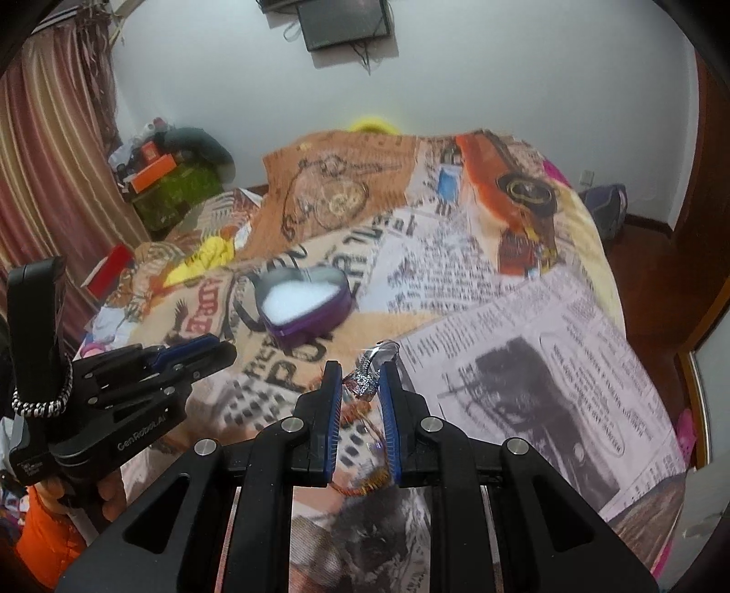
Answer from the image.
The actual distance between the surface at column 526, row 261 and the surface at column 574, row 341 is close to 12.5 cm.
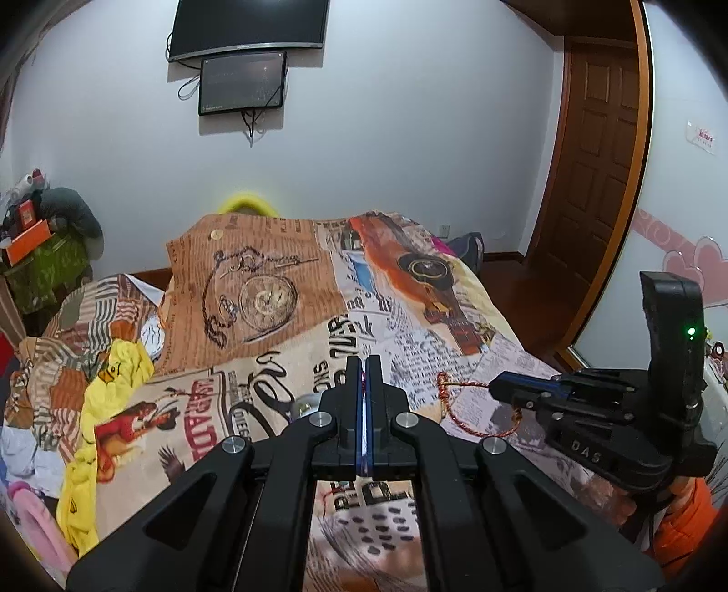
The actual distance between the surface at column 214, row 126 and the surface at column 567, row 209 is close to 223.7 cm.
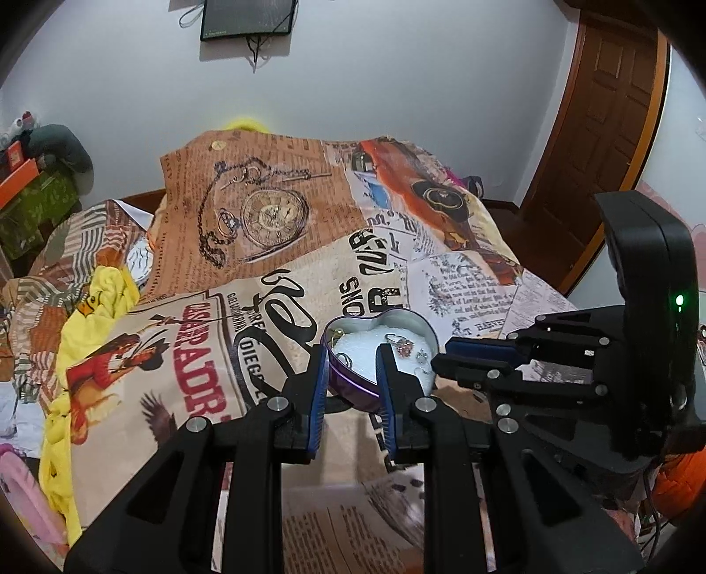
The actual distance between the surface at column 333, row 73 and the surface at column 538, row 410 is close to 141.1 cm.
